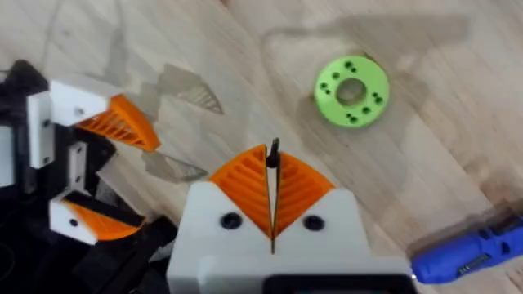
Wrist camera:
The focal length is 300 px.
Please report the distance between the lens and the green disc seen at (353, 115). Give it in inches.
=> 14.9
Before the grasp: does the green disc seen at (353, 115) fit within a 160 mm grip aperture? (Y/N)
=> Y.
